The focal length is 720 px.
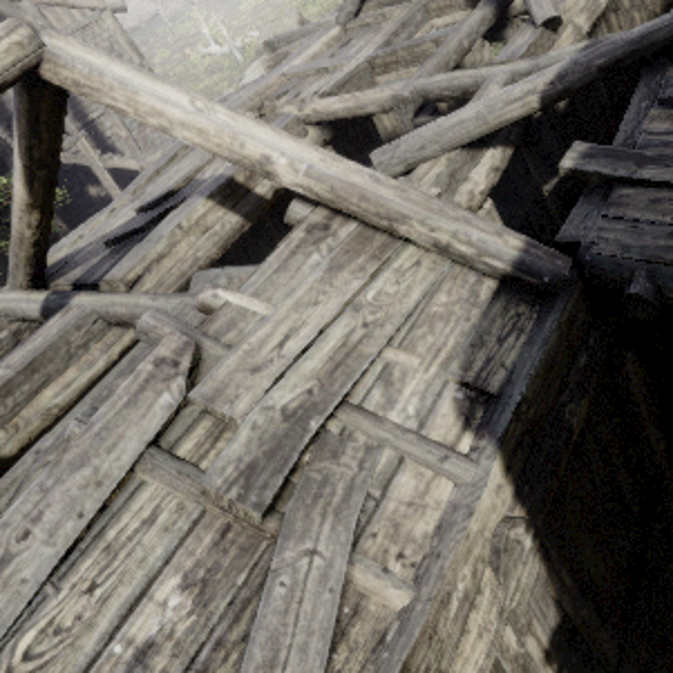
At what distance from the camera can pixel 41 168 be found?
8.35 metres

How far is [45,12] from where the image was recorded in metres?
27.5

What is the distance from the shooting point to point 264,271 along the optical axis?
5.97m

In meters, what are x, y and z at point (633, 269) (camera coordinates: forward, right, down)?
(5.56, 2.47, -0.55)

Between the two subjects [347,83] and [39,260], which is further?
[347,83]

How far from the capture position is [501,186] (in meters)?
17.4

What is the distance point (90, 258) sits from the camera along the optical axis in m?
11.5

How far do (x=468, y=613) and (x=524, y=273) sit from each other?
257cm

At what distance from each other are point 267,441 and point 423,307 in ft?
5.59

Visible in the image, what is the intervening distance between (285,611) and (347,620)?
383 millimetres

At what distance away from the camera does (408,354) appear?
5360mm

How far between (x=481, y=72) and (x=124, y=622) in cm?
847

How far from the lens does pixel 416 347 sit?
17.8 feet

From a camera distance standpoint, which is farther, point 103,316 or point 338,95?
point 338,95

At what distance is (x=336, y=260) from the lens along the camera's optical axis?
5.98m

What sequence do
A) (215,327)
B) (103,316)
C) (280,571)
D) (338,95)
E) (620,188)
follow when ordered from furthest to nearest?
(338,95)
(103,316)
(620,188)
(215,327)
(280,571)

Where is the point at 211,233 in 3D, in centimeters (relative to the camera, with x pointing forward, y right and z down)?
(1099, -175, -155)

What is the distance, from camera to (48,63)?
6.78m

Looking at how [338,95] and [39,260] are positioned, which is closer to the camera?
[39,260]

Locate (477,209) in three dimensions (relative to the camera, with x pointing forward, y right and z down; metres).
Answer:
(8.84, 1.81, -1.63)

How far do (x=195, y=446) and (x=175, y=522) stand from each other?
52 cm

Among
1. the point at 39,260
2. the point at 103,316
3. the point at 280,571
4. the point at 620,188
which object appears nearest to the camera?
the point at 280,571

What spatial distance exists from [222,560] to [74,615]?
79cm
